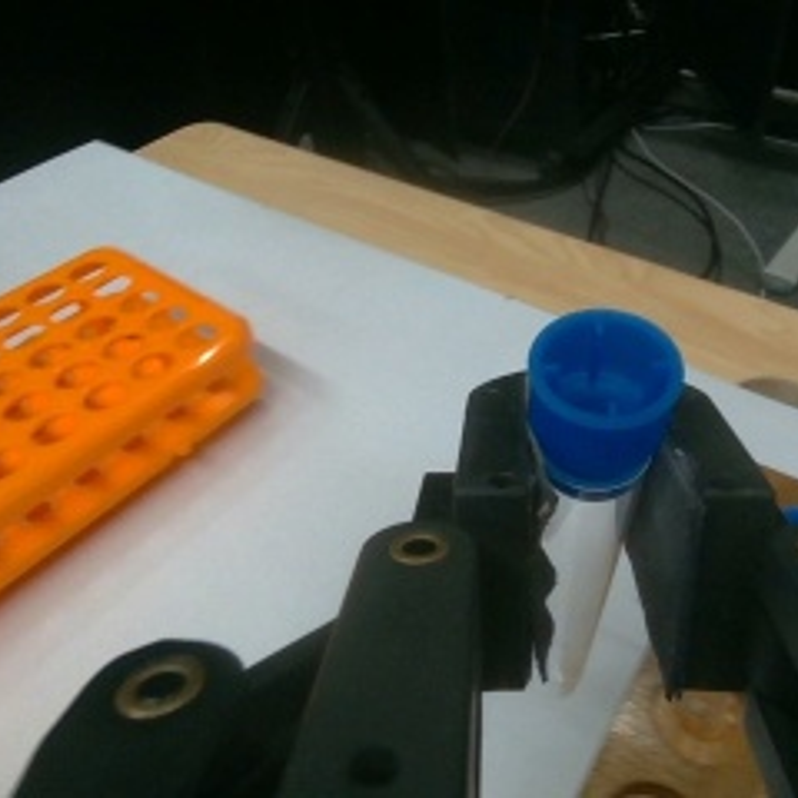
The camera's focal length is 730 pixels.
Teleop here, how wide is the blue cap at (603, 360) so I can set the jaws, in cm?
Approximately 1.6 cm.
